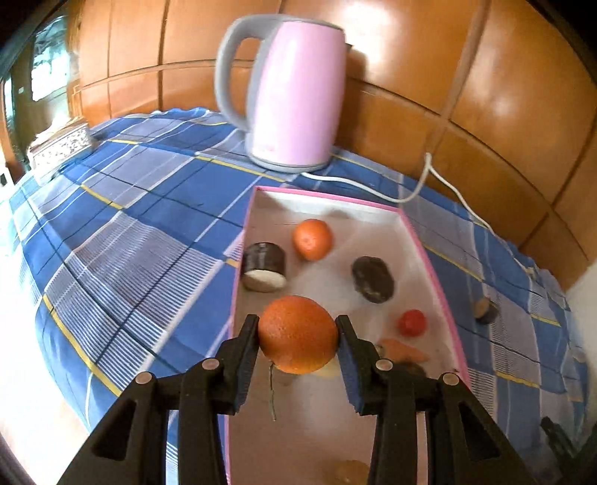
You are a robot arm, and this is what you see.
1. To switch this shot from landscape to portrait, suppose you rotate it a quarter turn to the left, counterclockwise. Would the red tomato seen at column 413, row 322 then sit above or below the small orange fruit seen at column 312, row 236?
above
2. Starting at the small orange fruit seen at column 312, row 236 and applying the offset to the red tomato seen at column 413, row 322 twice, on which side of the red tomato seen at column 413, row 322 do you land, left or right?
right
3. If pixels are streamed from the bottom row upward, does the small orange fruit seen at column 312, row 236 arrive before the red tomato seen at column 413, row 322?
no
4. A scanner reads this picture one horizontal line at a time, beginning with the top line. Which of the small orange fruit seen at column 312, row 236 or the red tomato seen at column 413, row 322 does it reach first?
the small orange fruit
